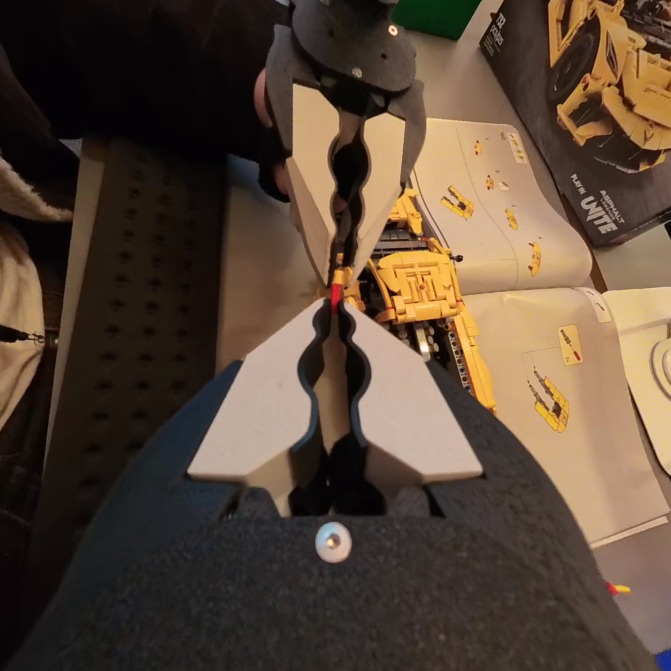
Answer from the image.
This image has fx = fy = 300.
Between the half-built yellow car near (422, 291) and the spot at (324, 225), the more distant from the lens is the half-built yellow car near (422, 291).
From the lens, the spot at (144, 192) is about 27 cm away.
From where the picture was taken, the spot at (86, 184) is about 29 cm away.
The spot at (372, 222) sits 16 cm from the camera.
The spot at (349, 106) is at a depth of 18 cm.
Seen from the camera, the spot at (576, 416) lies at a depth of 32 cm.
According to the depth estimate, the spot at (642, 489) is 31 cm from the camera.
